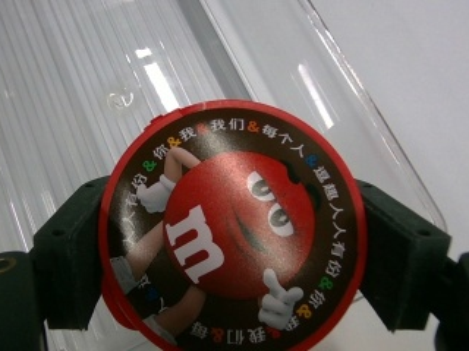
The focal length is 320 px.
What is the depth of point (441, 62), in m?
0.209
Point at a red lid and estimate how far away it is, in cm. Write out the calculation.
Pixel: (232, 225)
Endpoints: (100, 225), (365, 225)
Span in pixels = 365 - 100 = 265 px
Actual span: about 5.7 cm
Depth = focal length * actual span / span in pixels = 320 * 5.7 / 265 = 6.9 cm
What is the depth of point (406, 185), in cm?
18.6
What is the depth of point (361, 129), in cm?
19.4
